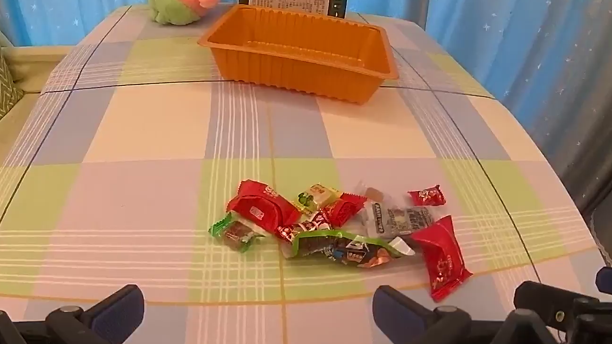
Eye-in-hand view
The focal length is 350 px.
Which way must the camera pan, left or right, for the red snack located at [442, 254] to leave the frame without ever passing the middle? Left
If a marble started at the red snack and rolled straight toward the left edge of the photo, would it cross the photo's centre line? Yes
